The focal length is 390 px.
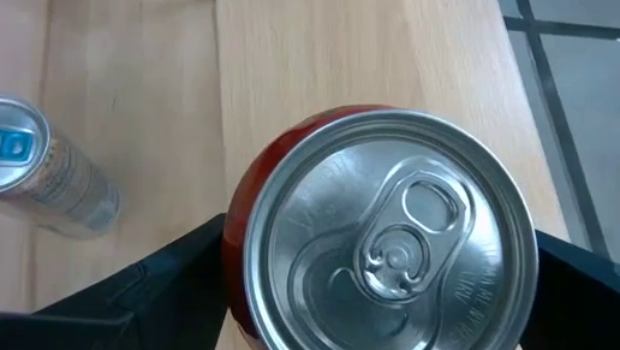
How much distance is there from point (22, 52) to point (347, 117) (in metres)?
0.38

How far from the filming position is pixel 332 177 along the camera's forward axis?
3.04 inches

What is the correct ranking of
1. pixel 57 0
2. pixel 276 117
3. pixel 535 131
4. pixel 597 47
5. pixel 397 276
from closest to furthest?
pixel 397 276 → pixel 276 117 → pixel 535 131 → pixel 57 0 → pixel 597 47

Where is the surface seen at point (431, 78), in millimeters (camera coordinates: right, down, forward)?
(77, -60, 239)

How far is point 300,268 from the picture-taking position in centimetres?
7.6

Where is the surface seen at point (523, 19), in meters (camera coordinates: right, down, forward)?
(0.935, -0.680, 1.633)

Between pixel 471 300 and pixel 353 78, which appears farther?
pixel 353 78

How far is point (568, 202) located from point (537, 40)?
0.72 m

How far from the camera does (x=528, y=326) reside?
8.3 cm

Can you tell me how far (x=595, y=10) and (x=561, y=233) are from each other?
2104mm

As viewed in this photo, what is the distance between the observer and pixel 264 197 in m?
0.08

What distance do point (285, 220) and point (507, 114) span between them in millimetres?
218

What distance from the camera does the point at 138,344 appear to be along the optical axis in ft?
0.20

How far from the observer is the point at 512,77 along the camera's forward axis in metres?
0.25

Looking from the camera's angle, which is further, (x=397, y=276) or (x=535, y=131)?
(x=535, y=131)

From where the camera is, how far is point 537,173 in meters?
0.23

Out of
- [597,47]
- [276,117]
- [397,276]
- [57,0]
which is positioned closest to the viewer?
[397,276]

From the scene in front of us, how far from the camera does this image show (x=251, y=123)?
0.21m

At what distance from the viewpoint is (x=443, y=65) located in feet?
0.80

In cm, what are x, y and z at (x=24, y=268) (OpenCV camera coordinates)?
(-20.9, 6.9, 29.8)

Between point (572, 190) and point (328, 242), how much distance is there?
65.81 inches

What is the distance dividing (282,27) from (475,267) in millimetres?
192

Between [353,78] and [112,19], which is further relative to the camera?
[112,19]
